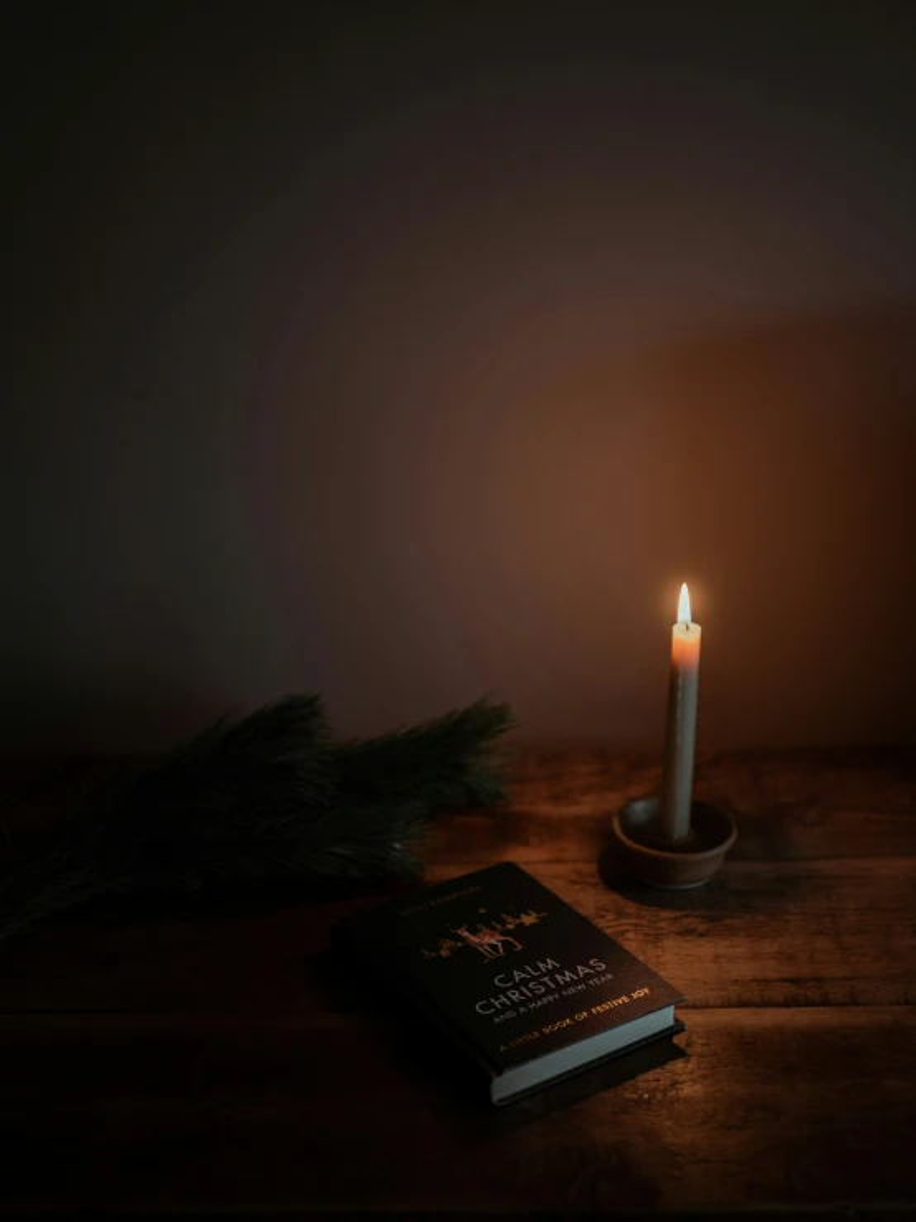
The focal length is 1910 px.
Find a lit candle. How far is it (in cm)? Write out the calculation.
Location: (682, 723)
Opposite edges: (675, 839), (685, 584)
Size in pixels = √((685 − 675)² + (839 − 584)²) = 255 px
Actual size ≈ 16.8 cm
Depth = focal length × actual size / size in pixels = 1910 × 16.8 / 255 = 125.8 cm
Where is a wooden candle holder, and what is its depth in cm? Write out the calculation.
Location: (668, 854)
Opposite edges: (615, 839), (728, 849)
Size in pixels = √((728 − 615)² + (849 − 839)²) = 113 px
Actual size ≈ 7.6 cm
Depth = focal length × actual size / size in pixels = 1910 × 7.6 / 113 = 128.5 cm
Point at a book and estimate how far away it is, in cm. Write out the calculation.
Location: (515, 978)
Opposite edges: (346, 918), (673, 1034)
Size in pixels = √((673 − 346)² + (1034 − 918)²) = 347 px
Actual size ≈ 20.8 cm
Depth = focal length × actual size / size in pixels = 1910 × 20.8 / 347 = 114.5 cm
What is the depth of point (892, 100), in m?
1.332
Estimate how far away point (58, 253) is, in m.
1.384
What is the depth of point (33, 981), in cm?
118.5
